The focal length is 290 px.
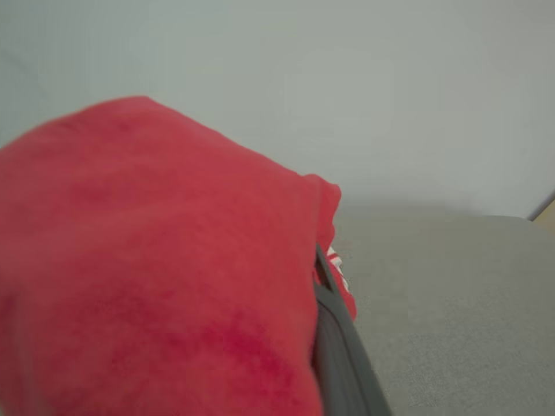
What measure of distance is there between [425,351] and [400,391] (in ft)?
0.172

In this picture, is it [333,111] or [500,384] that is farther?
[333,111]

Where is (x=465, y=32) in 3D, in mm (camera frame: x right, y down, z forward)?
(275, -258, 404)

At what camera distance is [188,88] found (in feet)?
1.279

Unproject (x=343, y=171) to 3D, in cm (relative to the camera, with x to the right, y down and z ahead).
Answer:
(12.0, -6.7, 51.7)

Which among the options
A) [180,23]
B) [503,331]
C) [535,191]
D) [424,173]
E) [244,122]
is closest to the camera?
[503,331]

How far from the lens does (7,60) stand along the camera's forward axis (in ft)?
1.095

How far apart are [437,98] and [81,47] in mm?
503

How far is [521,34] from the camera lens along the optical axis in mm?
418

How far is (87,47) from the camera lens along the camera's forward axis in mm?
343

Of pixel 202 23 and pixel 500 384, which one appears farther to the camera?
pixel 202 23

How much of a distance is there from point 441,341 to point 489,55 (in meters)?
0.448

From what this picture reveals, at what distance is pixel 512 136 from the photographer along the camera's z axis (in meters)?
0.532

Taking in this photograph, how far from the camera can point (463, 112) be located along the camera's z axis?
0.484 m

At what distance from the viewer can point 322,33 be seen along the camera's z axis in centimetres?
37.8

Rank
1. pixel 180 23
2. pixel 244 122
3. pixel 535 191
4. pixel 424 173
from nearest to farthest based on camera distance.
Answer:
pixel 180 23 → pixel 244 122 → pixel 424 173 → pixel 535 191

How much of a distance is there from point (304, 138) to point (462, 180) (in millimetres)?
375

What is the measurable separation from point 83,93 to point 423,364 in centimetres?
48.8

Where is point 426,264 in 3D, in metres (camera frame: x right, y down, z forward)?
(0.196, 0.075, 0.352)

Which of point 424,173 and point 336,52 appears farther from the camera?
point 424,173

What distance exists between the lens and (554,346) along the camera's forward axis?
0.883ft

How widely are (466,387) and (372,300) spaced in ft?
0.360

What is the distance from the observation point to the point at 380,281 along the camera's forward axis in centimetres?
30.8
